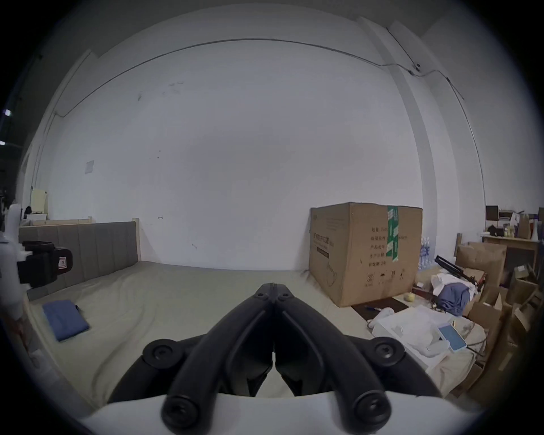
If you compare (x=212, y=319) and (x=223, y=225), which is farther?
(x=223, y=225)

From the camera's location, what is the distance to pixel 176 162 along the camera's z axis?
117.6 centimetres

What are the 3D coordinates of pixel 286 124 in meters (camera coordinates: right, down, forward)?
(0.124, -0.795, 1.229)

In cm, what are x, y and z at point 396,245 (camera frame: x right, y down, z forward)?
(63.1, 14.1, 64.8)

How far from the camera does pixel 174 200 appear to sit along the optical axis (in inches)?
46.39

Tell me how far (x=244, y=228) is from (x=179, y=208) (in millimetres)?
577

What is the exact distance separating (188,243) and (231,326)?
1.314 m

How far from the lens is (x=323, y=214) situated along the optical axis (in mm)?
973

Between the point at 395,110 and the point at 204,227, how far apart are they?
2438mm

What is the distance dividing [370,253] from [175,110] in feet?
6.284

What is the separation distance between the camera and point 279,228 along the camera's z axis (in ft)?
4.055

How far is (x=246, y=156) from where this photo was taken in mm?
1215

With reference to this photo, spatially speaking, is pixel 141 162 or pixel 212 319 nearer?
pixel 212 319

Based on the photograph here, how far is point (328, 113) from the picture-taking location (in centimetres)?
124.4

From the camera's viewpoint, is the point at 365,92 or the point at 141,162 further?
the point at 365,92

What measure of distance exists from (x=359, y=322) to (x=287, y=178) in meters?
1.067

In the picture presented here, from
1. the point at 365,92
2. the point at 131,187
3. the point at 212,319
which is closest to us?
the point at 212,319

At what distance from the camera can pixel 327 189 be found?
1.254 m

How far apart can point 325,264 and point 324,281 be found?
4.05 inches

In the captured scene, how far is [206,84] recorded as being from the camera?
1176mm

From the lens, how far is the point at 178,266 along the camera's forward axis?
1.143 meters

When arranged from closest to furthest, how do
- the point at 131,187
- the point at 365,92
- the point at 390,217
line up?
the point at 390,217, the point at 131,187, the point at 365,92

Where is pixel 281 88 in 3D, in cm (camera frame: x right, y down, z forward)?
(9.6, -123.7, 121.9)
